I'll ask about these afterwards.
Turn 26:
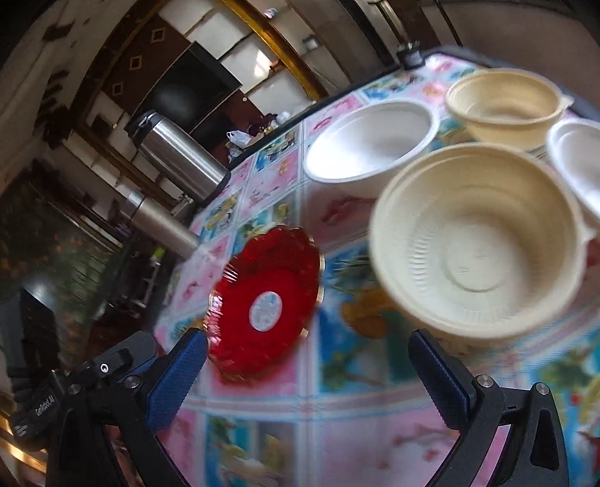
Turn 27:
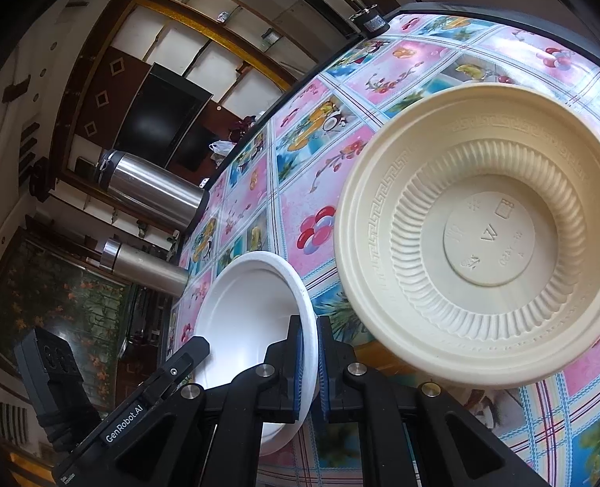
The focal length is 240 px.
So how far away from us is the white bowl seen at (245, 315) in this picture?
About 17.6 cm.
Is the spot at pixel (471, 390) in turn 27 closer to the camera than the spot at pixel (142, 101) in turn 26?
Yes.
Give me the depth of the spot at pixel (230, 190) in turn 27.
About 45.8 cm.
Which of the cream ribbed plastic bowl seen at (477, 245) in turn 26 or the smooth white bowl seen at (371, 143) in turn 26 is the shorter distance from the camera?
The cream ribbed plastic bowl.
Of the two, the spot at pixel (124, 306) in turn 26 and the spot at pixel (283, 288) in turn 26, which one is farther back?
The spot at pixel (124, 306) in turn 26.
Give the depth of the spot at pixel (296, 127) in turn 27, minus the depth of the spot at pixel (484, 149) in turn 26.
20.5 cm.
